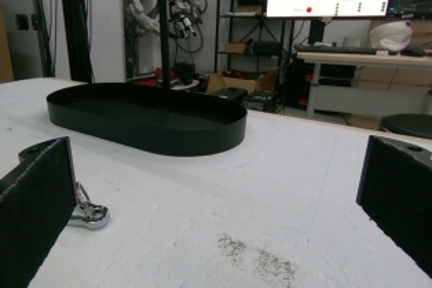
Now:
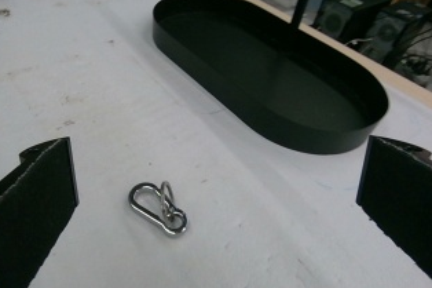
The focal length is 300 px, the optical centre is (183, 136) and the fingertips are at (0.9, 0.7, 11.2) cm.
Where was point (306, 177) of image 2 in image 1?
[204, 168]
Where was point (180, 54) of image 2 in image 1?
[78, 119]
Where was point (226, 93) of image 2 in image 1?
[123, 133]
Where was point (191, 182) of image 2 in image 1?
[107, 193]
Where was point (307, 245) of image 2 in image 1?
[218, 204]
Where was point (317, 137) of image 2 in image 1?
[205, 138]
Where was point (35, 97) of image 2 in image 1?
out of view
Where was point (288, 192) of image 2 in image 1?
[193, 179]
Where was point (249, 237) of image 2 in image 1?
[168, 211]
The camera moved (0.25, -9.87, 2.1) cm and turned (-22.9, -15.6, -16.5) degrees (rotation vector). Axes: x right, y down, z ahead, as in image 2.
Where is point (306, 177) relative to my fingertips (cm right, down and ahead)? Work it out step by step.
Match in image 1: (204, 168)
Lens distortion: small
Corrected for the turn = (204, 168) rotated by (22.9, 15.6, 16.5) degrees = (299, 63)
Shift in y = 63 − 177 = -114 px
Pixels from centre = 63 − 136 = -73 px
Depth = (focal length × move down − pixels from centre × move ahead) ÷ shift = (300 × (-9.87) − (-73) × 2.1) ÷ (-114) = (-2961 − (-153.3)) ÷ (-114) = -2807.7 ÷ (-114) = 24.6 cm
Right of the camera = (x − centre x) × depth ÷ focal length = (306 − 183) × 24.6 ÷ 300 = 10.1 cm
Down from the camera = (y − centre y) × depth ÷ focal length = (177 − 136) × 24.6 ÷ 300 = 3.4 cm
From the fingertips = (right, down, depth) − fingertips = (10.1, 3.4, 24.6) − (0.9, 0.7, 11.2) = (9.2, 2.7, 13.4) cm
Would closing now pinch that exact spot? no
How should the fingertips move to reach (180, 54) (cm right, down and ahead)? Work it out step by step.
Match in image 1: (78, 119)
Lens distortion: small
Corrected for the turn = (78, 119) rotated by (22.9, 15.6, 16.5) degrees = (184, -26)
Shift in y = -26 − 54 = -80 px
Pixels from centre = -26 − 136 = -162 px
Depth = (focal length × move down − pixels from centre × move ahead) ÷ shift = (300 × (-9.87) − (-162) × 2.1) ÷ (-80) = (-2961 − (-340.2)) ÷ (-80) = -2620.8 ÷ (-80) = 32.8 cm
Right of the camera = (x − centre x) × depth ÷ focal length = (180 − 183) × 32.8 ÷ 300 = -0.3 cm
Down from the camera = (y − centre y) × depth ÷ focal length = (54 − 136) × 32.8 ÷ 300 = -9.0 cm
From the fingertips = (right, down, depth) − fingertips = (-0.3, -9.0, 32.8) − (0.9, 0.7, 11.2) = (-1.2, -9.7, 21.6) cm
Would closing now pinch that exact spot? no
